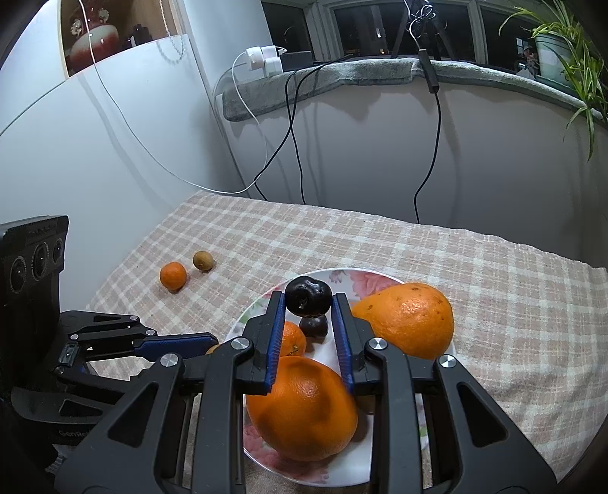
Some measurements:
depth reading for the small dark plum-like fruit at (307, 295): 11 cm
